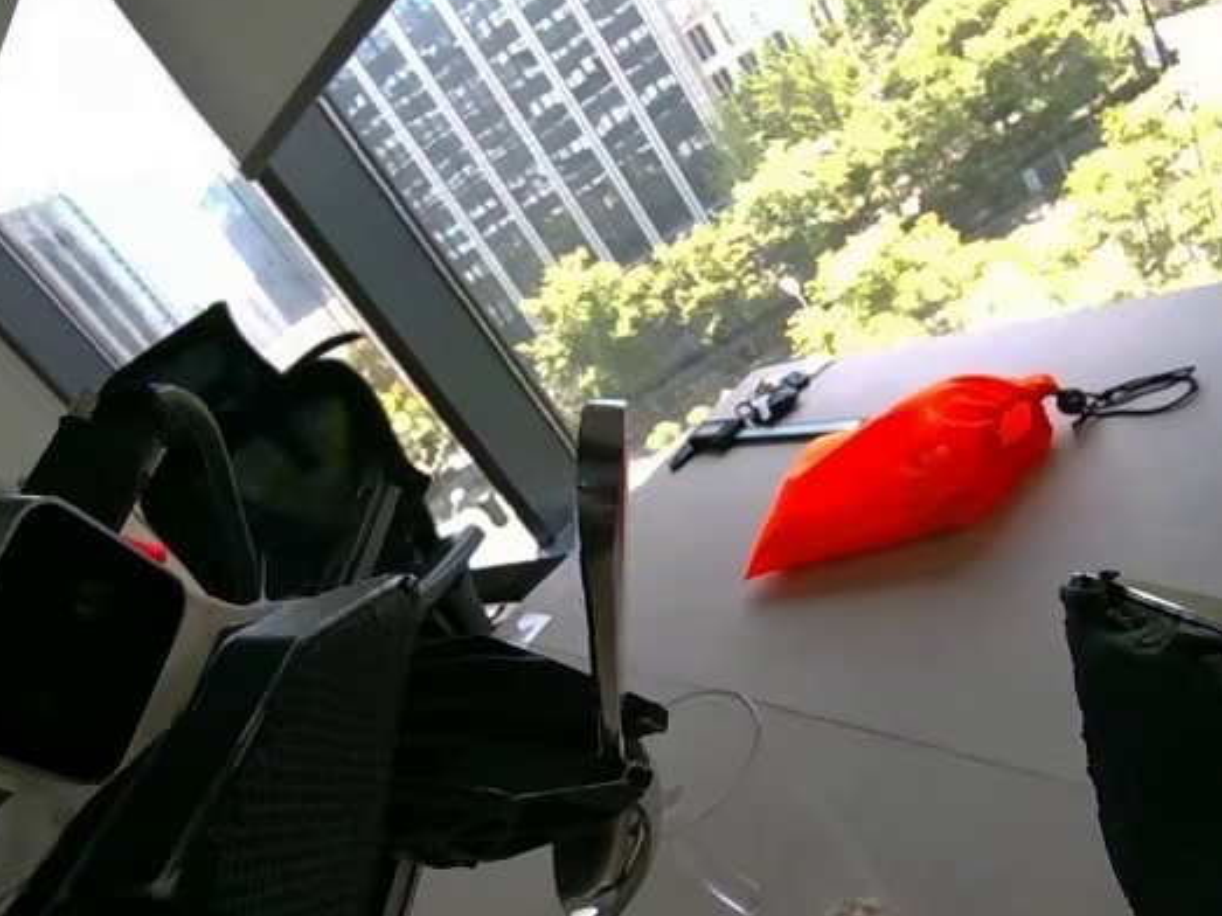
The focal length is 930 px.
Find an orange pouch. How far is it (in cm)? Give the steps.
Pixel: (917, 463)
Edges: (928, 388), (988, 512)
Apparent size = √((988 - 928)² + (512 - 388)²) = 138 px
True size ≈ 8.0 cm
Depth = focal length · true size / apparent size = 930 · 8.0 / 138 = 53.9 cm
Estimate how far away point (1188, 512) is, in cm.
44.5
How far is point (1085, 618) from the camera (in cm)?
9.5
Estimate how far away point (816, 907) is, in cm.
38.1
